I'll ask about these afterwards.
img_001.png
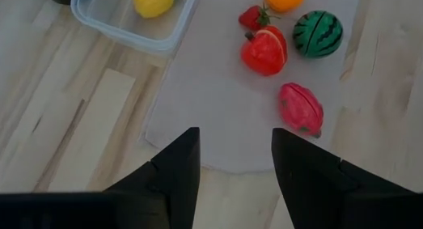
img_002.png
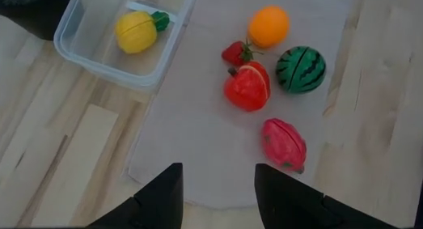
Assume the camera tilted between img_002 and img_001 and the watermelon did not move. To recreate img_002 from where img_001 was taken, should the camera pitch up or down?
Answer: up
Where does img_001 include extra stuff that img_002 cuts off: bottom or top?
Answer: bottom
